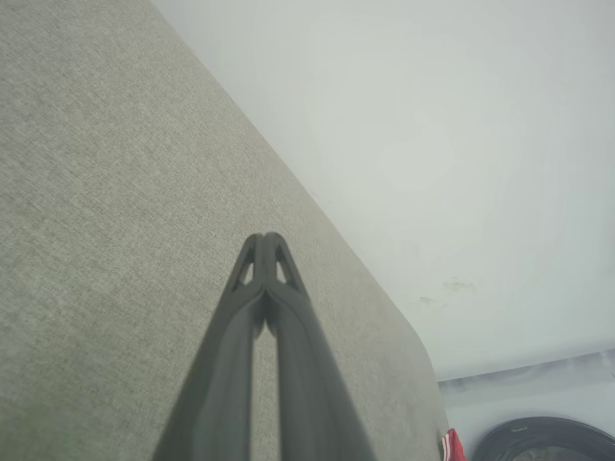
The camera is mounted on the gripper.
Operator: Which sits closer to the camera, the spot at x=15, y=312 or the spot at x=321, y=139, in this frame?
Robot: The spot at x=15, y=312
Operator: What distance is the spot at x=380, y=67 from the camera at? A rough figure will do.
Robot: 0.54 metres
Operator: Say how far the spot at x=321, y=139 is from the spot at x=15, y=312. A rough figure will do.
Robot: 0.57 metres
